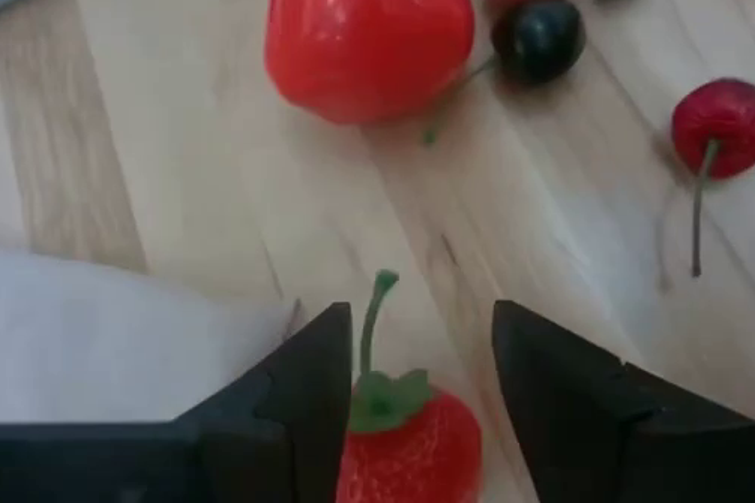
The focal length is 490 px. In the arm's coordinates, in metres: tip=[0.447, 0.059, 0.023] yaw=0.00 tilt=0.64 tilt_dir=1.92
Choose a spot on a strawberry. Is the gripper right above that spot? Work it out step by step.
Strawberry: at (406, 440)
Going straight down, the gripper lands at: (442, 325)
Gap right in the picture ≈ -0.003 m
Gap up in the picture ≈ -0.026 m
Picture right, in the arm's axes = (cos(yaw), sin(yaw)) = (cos(0.00), sin(0.00)) = (1.000, 0.000)
Picture up, in the arm's axes = (-sin(yaw), cos(yaw)) = (0.000, 1.000)
Move = gap right * picture right + gap up * picture up = -0.003 * (1.000, 0.000) + (-0.026) * (0.000, 1.000) = (-0.003, -0.026) m
New position = tip + move = (0.447, 0.059) + (-0.003, -0.026) = (0.444, 0.033) m
Length of the move = sqrt((-0.003)^2 + (-0.026)^2) = 0.026 m
Lined up (within 0.02 m)? 0.026 >= 0.02, so no
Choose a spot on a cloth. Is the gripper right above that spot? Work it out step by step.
Cloth: at (60, 358)
Going straight down, the gripper lands at: (442, 325)
Gap right in the picture ≈ -0.121 m
Gap up in the picture ≈ -0.010 m
Picture right, in the arm's axes = (cos(yaw), sin(yaw)) = (cos(0.00), sin(0.00)) = (1.000, 0.000)
Picture up, in the arm's axes = (-sin(yaw), cos(yaw)) = (0.000, 1.000)
Move = gap right * picture right + gap up * picture up = -0.121 * (1.000, 0.000) + (-0.010) * (0.000, 1.000) = (-0.121, -0.010) m
New position = tip + move = (0.447, 0.059) + (-0.121, -0.010) = (0.326, 0.049) m
Length of the move = sqrt((-0.121)^2 + (-0.010)^2) = 0.121 m
Lined up (within 0.02 m)? 0.121 >= 0.02, so no
